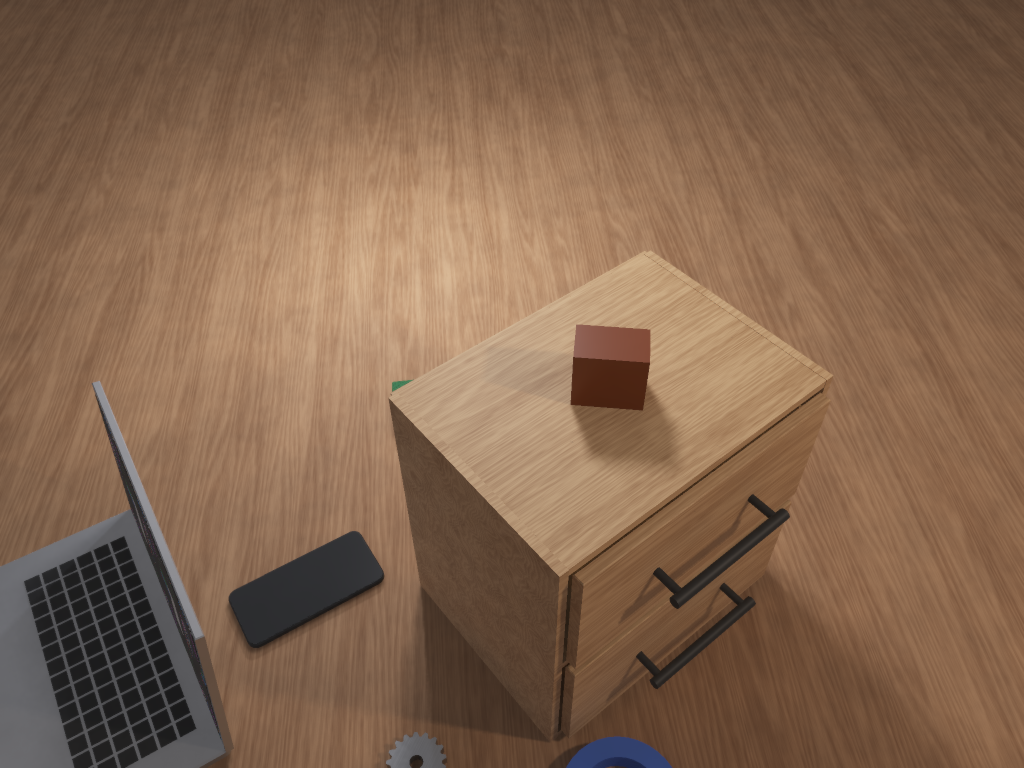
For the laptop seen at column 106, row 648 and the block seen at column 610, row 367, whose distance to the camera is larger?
the laptop
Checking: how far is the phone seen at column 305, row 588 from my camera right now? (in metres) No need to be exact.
approximately 0.97 meters
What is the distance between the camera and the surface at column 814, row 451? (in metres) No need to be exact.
approximately 1.10 meters
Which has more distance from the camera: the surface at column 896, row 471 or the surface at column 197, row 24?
the surface at column 197, row 24
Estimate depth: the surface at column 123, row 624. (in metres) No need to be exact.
approximately 0.94 meters
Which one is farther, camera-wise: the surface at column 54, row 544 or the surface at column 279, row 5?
the surface at column 279, row 5
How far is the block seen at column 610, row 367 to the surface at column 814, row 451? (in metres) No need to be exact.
approximately 0.51 meters
